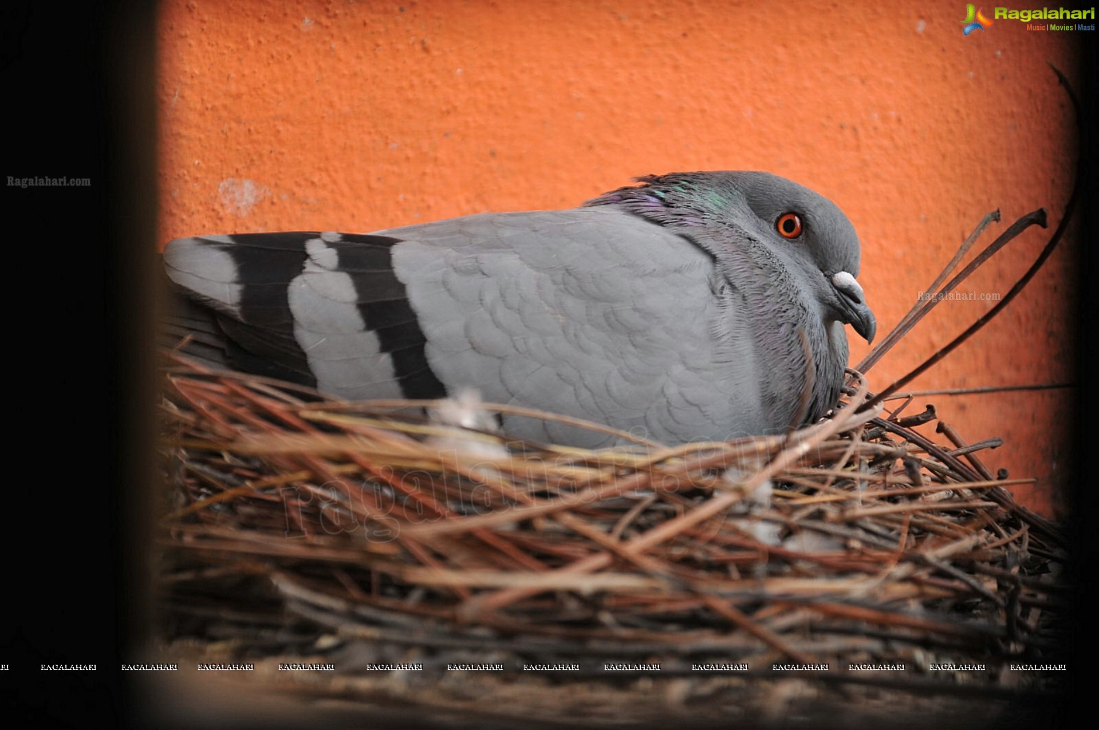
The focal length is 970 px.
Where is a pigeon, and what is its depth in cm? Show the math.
Location: (559, 309)
Edges: (180, 320), (867, 309)
Span in the image = √((867 − 180)² + (320 − 309)²) = 687 px
Real span ≈ 27.5 cm
Depth = focal length × real span / span in the image = 970 × 27.5 / 687 = 38.8 cm
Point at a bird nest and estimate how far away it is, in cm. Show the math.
Location: (594, 552)
Edges: (165, 525), (1055, 578)
Span in the image = √((1055 − 165)² + (578 − 525)²) = 892 px
Real span ≈ 29.5 cm
Depth = focal length × real span / span in the image = 970 × 29.5 / 892 = 32.1 cm
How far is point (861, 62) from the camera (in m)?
0.410
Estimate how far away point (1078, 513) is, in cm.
36.5
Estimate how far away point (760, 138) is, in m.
0.474
